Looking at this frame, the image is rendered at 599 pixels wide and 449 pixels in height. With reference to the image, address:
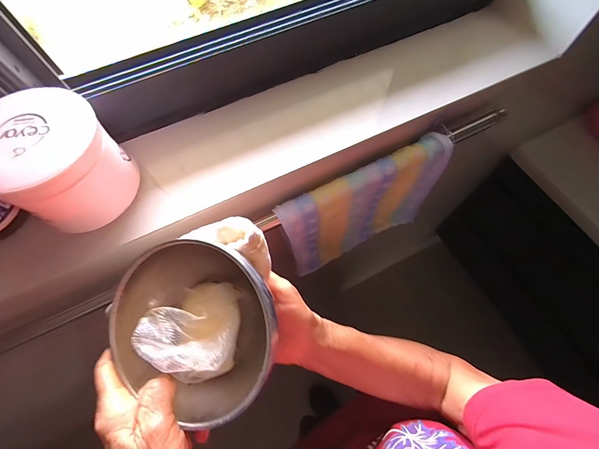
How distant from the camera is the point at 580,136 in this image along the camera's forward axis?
67.7cm

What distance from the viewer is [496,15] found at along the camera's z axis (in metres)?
0.406

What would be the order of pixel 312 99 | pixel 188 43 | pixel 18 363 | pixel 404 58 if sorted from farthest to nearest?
pixel 18 363 > pixel 312 99 > pixel 404 58 > pixel 188 43

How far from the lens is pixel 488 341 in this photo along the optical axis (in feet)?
3.858

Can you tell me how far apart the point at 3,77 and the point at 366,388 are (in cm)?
45.9

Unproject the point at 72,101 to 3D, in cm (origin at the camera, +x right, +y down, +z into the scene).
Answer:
(-18.9, -10.2, 24.9)

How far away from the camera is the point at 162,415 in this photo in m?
0.207

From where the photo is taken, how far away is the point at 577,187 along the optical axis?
1.864 feet

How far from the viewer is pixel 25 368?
4.077 feet

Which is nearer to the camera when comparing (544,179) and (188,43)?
(188,43)

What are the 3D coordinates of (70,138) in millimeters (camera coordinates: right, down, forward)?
(-180, -67, 235)

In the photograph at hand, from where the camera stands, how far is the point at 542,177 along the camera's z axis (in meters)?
0.602

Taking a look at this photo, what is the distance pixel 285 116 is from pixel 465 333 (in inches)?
45.41

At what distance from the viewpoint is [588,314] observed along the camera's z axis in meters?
0.718

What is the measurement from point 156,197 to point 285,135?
300 millimetres

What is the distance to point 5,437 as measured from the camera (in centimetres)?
110.5

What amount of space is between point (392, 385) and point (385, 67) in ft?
1.628

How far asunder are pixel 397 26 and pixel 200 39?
310mm

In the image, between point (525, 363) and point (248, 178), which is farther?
point (525, 363)

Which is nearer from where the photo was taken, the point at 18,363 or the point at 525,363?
the point at 525,363

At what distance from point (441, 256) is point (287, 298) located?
103.2cm

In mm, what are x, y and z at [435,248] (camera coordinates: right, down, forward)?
(516, 91, 1135)

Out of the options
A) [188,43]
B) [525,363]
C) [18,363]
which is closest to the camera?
[188,43]
